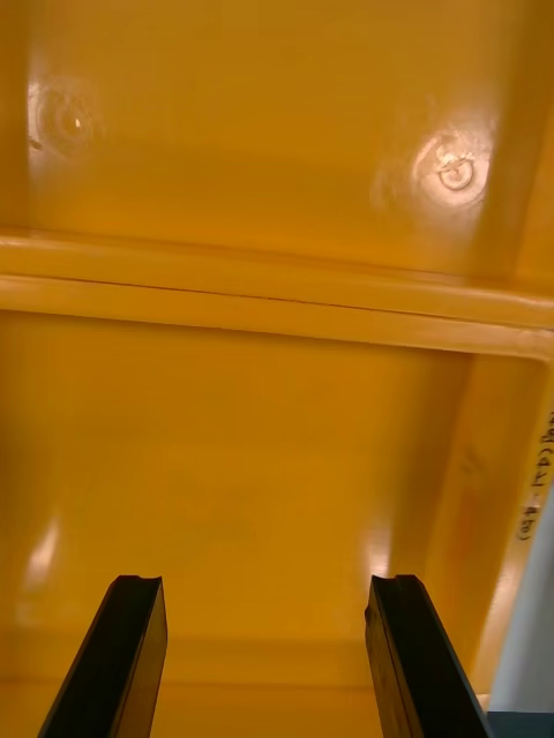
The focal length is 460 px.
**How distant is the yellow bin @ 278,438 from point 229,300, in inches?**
Roughly 5 inches in a straight line.

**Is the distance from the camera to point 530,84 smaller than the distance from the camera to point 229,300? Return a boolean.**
False

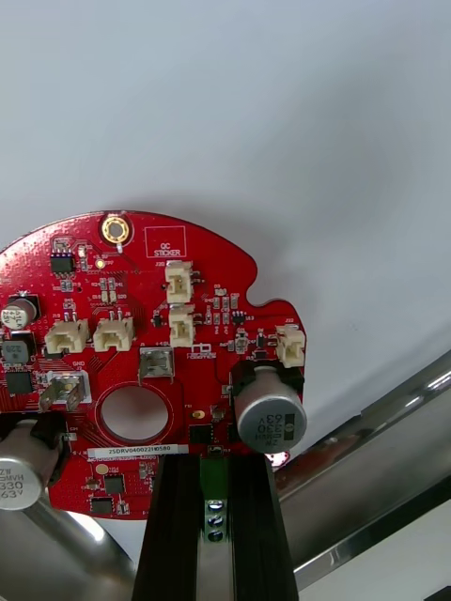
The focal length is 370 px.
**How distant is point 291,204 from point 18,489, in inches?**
Roughly 4 inches in a straight line.

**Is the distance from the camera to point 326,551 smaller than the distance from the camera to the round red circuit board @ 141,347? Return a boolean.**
False

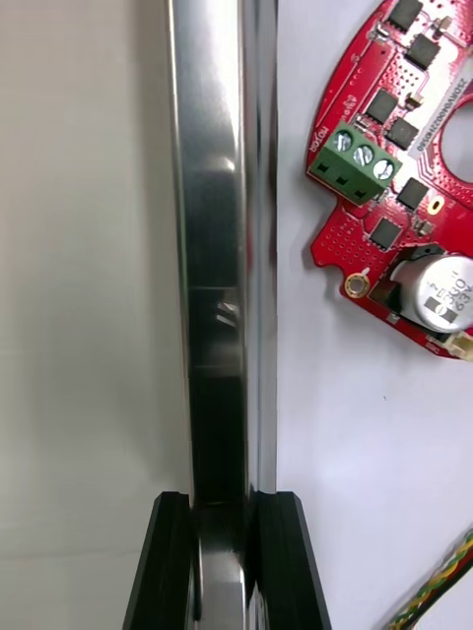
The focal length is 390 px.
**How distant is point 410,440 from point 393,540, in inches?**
Roughly 2 inches in a straight line.

